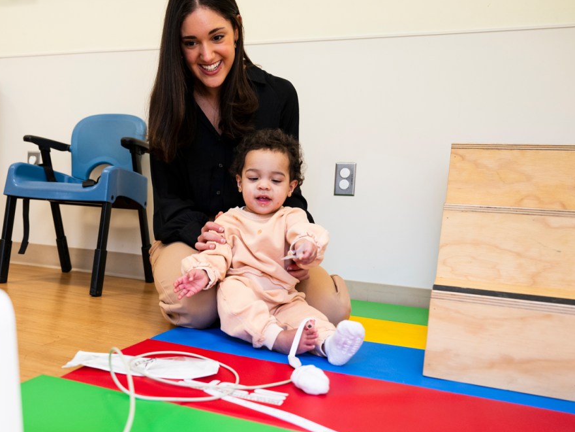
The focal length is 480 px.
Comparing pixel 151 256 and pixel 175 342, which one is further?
pixel 151 256

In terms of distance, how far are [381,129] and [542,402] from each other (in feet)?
3.58

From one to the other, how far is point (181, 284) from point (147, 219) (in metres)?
0.92

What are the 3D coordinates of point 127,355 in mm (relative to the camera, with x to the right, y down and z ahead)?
(-369, 321, 1092)

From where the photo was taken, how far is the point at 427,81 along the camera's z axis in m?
1.76

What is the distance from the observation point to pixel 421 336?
1410 millimetres

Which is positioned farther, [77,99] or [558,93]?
[77,99]

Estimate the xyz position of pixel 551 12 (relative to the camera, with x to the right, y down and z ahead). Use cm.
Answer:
(87, -67, 163)

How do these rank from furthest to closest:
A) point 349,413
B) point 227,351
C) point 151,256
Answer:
point 151,256, point 227,351, point 349,413

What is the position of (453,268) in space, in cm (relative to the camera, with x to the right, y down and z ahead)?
(41, 13, 121)

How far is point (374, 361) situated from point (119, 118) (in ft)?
4.95

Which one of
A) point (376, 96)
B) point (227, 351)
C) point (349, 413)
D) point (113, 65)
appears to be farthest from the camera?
point (113, 65)

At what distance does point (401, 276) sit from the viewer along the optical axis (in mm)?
1820

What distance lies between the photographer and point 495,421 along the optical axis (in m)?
0.88

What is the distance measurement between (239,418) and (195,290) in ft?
1.39

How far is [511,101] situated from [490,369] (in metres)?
1.01

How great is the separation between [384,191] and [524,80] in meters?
0.59

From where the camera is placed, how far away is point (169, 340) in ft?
4.08

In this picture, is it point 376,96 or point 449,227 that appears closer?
point 449,227

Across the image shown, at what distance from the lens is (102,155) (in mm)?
2060

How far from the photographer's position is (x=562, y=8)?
1.62 m

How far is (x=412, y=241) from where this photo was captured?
1801 millimetres

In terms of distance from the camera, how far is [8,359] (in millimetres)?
408
